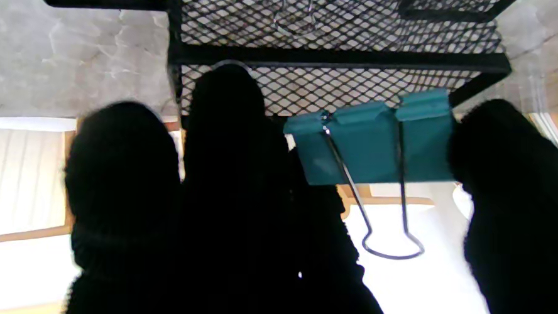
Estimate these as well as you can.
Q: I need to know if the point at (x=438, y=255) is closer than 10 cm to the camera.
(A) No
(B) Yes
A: A
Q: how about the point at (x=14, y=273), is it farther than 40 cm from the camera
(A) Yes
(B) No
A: B
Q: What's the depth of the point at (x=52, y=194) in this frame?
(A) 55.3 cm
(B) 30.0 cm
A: B
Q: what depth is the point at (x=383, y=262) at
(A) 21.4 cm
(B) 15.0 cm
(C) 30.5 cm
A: C
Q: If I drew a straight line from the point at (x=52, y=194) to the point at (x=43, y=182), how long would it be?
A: 1.7 cm
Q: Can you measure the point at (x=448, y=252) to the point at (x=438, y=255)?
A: 1.1 cm
